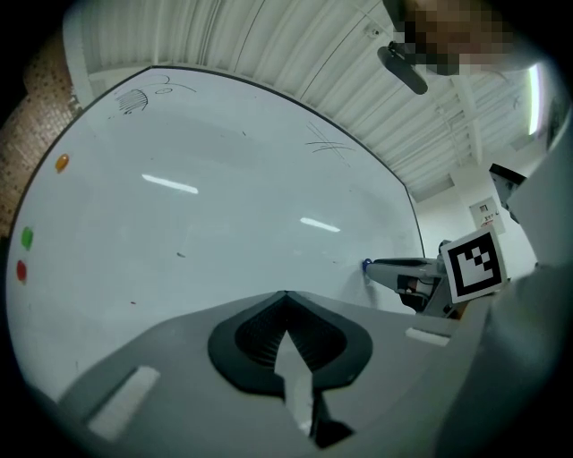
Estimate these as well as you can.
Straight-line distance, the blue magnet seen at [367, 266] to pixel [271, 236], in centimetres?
distance from the blue magnet seen at [367, 266] to pixel [271, 236] is roughly 16.8 cm
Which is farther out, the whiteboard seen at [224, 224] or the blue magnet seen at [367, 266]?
In this photo, of the whiteboard seen at [224, 224] and the blue magnet seen at [367, 266], the more distant one is the blue magnet.
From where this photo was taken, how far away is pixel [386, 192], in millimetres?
Looking through the camera, pixel [386, 192] is about 391 mm away.
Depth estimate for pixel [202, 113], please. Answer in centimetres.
The depth of pixel [202, 113] is 17.3 cm.
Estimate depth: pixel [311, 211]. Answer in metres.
The camera sees pixel [311, 211] at a depth of 0.205 m.
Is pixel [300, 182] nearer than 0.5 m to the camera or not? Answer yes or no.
Yes
